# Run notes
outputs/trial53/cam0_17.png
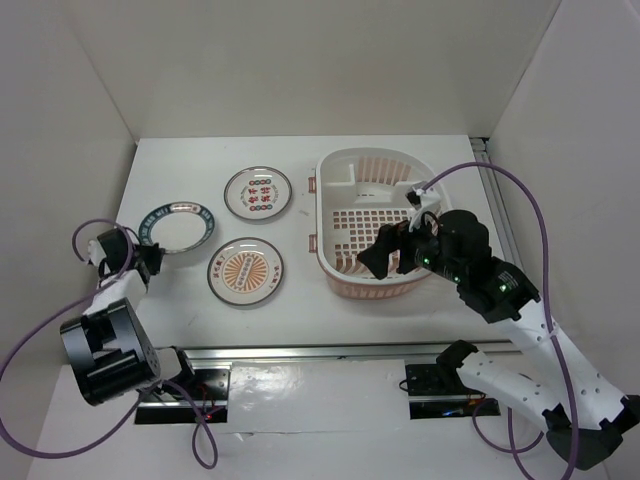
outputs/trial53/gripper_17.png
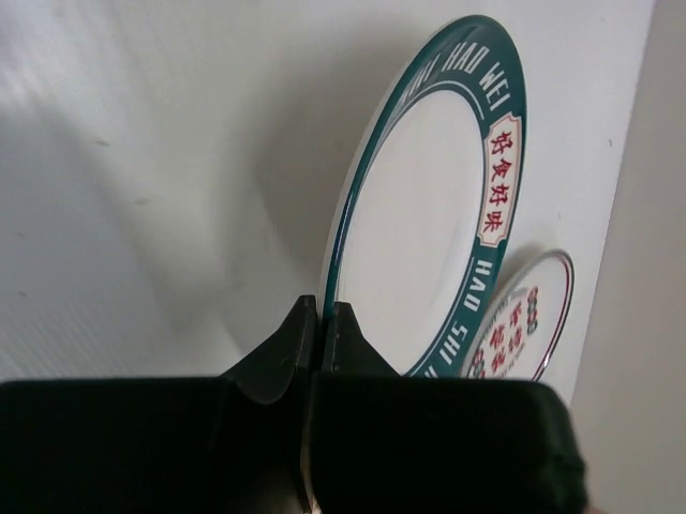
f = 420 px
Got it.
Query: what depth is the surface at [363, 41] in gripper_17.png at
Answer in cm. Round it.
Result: Approx. 18 centimetres
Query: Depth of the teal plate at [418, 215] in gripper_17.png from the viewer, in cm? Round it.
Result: Approx. 22 centimetres
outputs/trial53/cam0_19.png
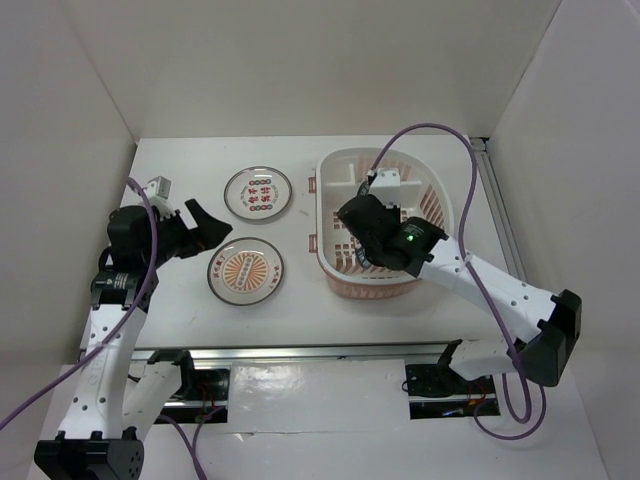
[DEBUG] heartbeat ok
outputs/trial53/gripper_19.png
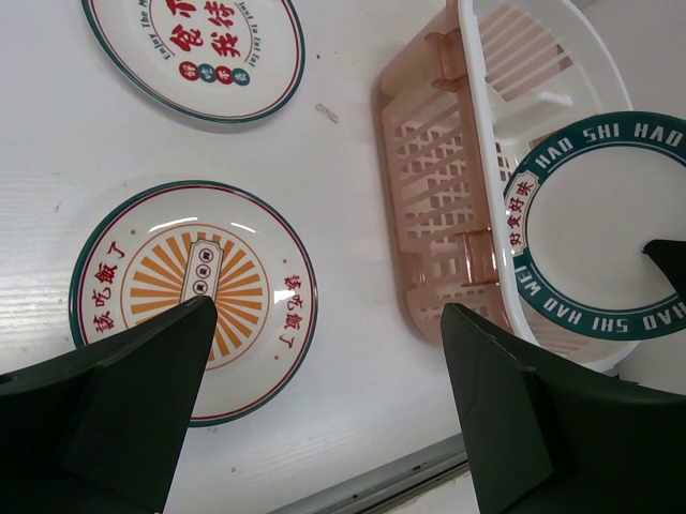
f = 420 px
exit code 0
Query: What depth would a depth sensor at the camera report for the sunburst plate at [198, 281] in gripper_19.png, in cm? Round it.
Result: Approx. 35 centimetres
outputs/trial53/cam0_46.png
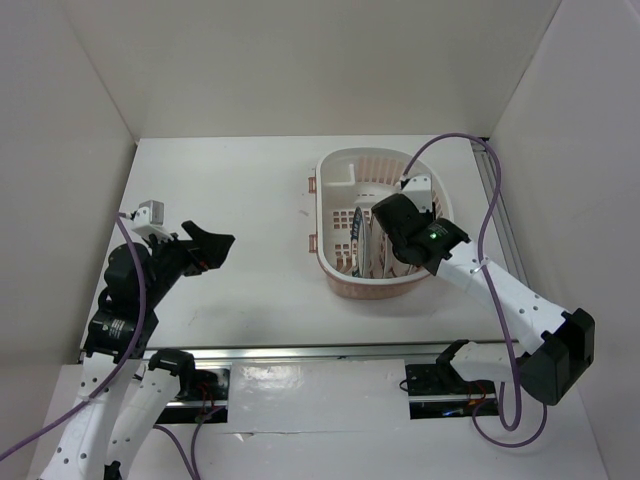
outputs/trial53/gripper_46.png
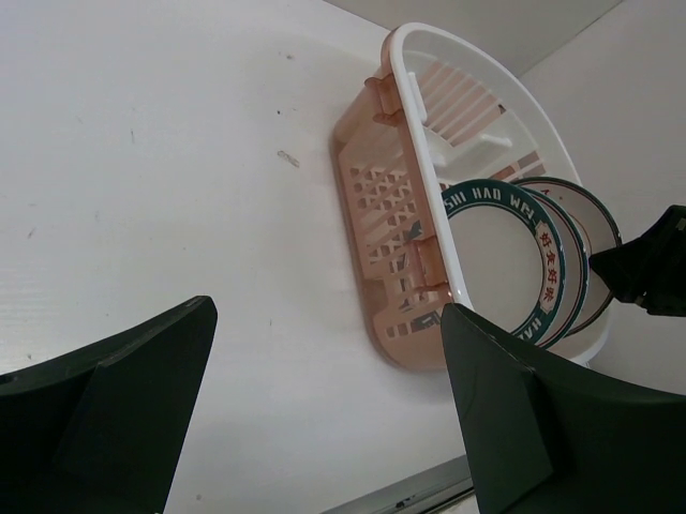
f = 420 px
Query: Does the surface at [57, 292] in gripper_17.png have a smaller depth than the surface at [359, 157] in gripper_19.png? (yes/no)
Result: Yes
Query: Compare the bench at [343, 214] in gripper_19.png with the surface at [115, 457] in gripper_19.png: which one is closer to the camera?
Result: The surface at [115, 457] in gripper_19.png
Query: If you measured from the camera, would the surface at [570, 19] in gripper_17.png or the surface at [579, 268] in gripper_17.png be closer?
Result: The surface at [570, 19] in gripper_17.png
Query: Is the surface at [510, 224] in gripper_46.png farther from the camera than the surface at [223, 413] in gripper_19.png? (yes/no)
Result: Yes
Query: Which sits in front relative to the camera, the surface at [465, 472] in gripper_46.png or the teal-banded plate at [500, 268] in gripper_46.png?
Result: The teal-banded plate at [500, 268] in gripper_46.png
